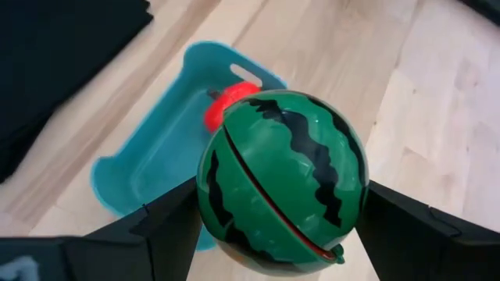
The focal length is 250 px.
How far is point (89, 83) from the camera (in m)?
0.24
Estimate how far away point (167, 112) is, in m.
0.23
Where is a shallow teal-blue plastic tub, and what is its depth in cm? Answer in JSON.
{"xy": [153, 164], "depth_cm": 22.7}
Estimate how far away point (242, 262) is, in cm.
7.9
